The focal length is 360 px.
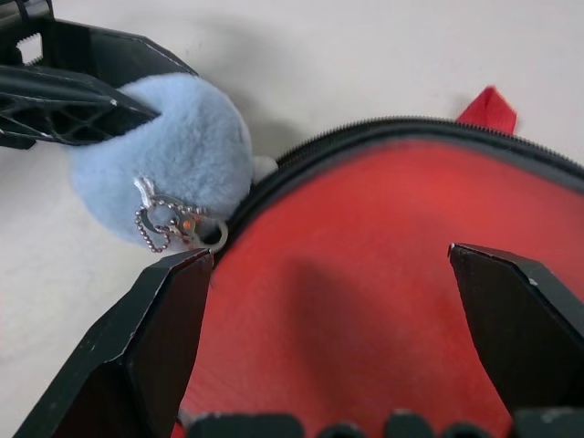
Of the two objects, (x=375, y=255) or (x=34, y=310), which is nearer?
(x=375, y=255)

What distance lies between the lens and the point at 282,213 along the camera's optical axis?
0.133 meters

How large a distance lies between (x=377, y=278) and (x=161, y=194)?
0.246 ft

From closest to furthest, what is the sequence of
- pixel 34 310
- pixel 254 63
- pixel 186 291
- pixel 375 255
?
1. pixel 186 291
2. pixel 375 255
3. pixel 34 310
4. pixel 254 63

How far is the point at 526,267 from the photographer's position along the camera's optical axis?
0.244 feet

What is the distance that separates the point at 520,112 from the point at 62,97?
7.54 inches

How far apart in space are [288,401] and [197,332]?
0.038 metres

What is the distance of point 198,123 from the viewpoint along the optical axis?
11.8 cm

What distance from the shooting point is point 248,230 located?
134 millimetres

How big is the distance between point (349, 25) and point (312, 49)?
0.101 feet

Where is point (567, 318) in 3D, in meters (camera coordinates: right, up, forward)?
(0.048, -0.017, 0.062)

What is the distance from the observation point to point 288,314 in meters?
0.117

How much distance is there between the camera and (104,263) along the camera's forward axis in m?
0.176

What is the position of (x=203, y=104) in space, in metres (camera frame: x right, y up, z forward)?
(-0.028, 0.038, 0.120)

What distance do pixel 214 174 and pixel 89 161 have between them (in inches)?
1.66

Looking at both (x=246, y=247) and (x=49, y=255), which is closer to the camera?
(x=246, y=247)

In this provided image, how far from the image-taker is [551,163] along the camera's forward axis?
5.38 inches

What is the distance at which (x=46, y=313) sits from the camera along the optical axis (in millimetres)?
168

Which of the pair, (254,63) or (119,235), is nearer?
(119,235)

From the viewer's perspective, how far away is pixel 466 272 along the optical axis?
9.4 cm

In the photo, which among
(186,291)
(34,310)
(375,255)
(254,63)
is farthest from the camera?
(254,63)

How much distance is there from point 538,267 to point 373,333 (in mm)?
47

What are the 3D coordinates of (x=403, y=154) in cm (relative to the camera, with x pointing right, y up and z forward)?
(4.5, 2.5, 14.2)
